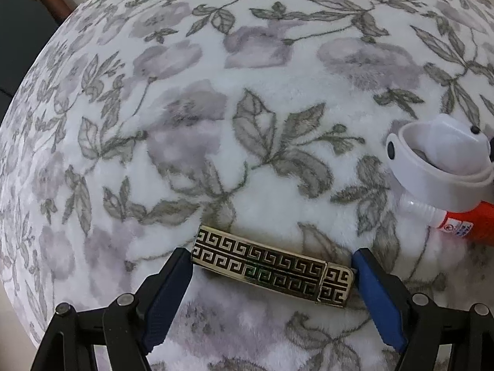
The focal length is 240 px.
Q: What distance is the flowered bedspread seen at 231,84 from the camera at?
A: about 14.5 centimetres
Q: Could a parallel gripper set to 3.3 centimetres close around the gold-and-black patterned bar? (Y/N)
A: Y
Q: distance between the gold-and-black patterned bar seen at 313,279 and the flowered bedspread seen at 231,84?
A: about 12.6 centimetres
